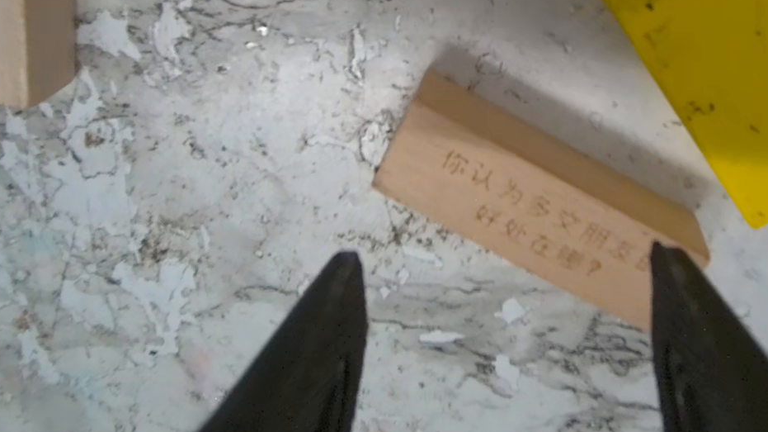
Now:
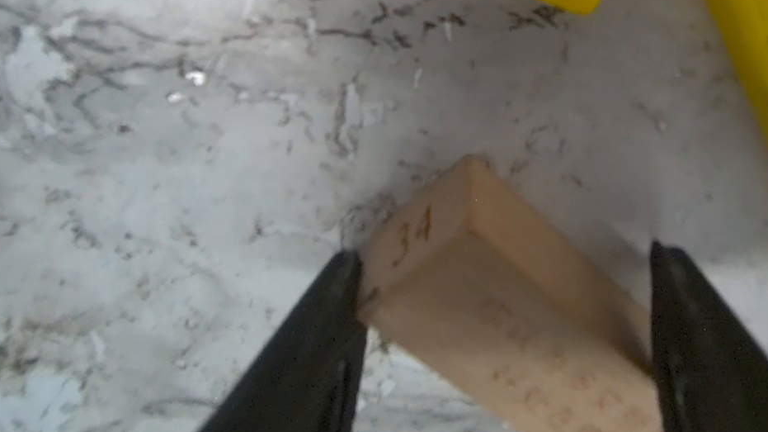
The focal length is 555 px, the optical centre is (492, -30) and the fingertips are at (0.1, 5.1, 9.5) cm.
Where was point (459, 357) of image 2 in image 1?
[447, 205]
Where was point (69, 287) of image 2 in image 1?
[188, 190]
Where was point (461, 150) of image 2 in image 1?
[428, 69]
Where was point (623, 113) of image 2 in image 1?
[539, 40]
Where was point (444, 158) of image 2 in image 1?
[420, 78]
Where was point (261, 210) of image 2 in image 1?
[307, 126]
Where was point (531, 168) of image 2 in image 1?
[482, 85]
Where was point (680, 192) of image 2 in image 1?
[592, 101]
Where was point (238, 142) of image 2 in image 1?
[289, 75]
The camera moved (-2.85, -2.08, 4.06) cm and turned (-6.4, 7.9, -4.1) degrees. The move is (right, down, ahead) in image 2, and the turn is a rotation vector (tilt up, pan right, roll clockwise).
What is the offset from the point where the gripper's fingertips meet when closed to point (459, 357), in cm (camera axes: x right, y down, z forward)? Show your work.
In image 1: (447, 205)
Lens distortion: small
With the camera's turn undone = (447, 205) rotated by (6.4, -7.9, 4.1) degrees = (358, 133)
Disparity in y = 133 - 357 = -224 px
Pixels from centre = 133 - (-30) = 163 px
Depth = (focal length × move down - pixels from centre × move ahead) / disparity = (555 × (-2.08) - 163 × 4.06) / (-224) = (-1154.4 - 661.78) / (-224) = -1816.18 / (-224) = 8.1 cm
Right of the camera ≈ -0.5 cm
Down from the camera ≈ 5.2 cm
From the fingertips = (right, down, depth) - fingertips = (-0.5, 5.2, 8.1) - (0.1, 5.1, 9.5) = (-0.6, 0.1, -1.4) cm
Would the fingertips close on that exact spot? yes
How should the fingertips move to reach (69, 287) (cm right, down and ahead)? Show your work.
In image 1: (188, 190)
Lens distortion: small
With the camera's turn undone = (188, 190) rotated by (6.4, -7.9, 4.1) degrees = (79, 112)
Disparity in y = 112 - 287 = -175 px
Pixels from centre = 112 - (-30) = 142 px
Depth = (focal length × move down - pixels from centre × move ahead) / disparity = (555 × (-2.08) - 142 × 4.06) / (-175) = (-1154.4 - 576.52) / (-175) = -1730.92 / (-175) = 9.9 cm
Right of the camera ≈ -7.6 cm
Down from the camera ≈ 5.3 cm
From the fingertips = (right, down, depth) - fingertips = (-7.6, 5.3, 9.9) - (0.1, 5.1, 9.5) = (-7.7, 0.2, 0.4) cm
Would the fingertips close on that exact spot? no
